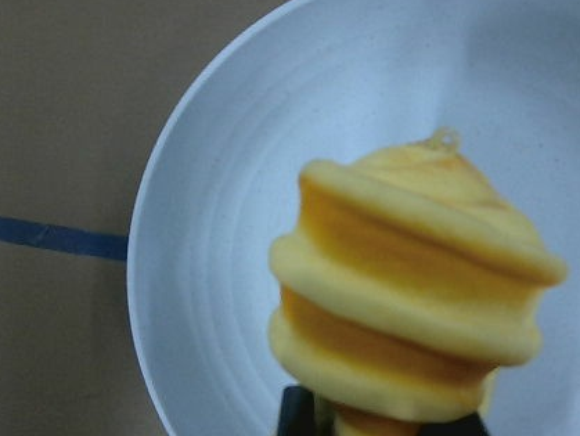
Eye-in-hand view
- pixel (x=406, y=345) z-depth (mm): 125
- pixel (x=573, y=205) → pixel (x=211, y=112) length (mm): 119
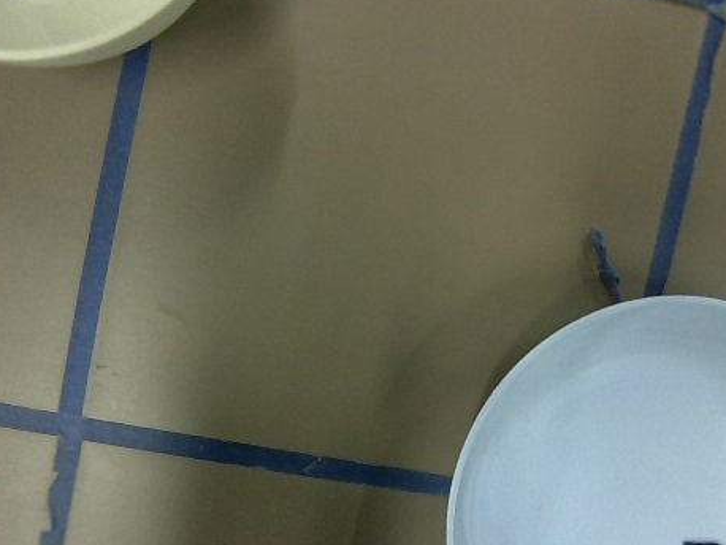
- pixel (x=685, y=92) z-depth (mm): 330
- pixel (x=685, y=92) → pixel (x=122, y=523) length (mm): 313
